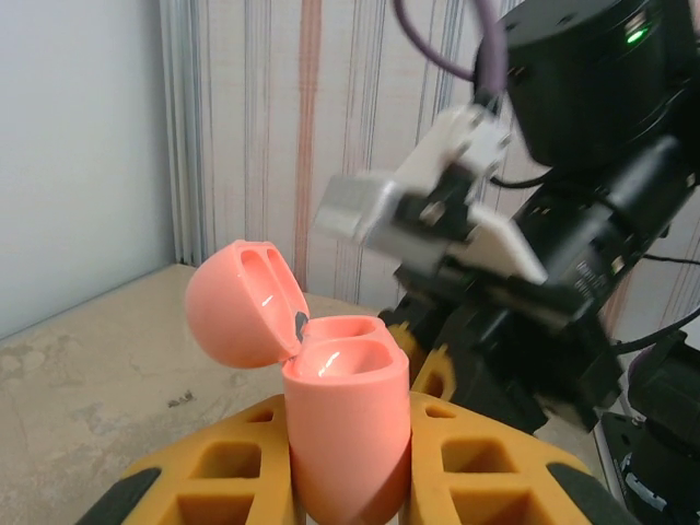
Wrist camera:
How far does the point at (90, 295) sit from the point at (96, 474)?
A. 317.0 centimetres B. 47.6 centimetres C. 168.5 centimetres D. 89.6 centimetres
B. 47.6 centimetres
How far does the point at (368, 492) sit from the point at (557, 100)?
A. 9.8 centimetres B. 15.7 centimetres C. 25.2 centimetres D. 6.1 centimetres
B. 15.7 centimetres
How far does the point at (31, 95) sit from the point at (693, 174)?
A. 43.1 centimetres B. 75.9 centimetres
B. 75.9 centimetres
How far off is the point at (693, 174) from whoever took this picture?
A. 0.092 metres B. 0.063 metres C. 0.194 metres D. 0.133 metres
C. 0.194 metres
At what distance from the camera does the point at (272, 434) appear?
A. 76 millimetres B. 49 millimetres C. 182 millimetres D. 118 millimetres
A. 76 millimetres
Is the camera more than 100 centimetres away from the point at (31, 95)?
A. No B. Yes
A. No
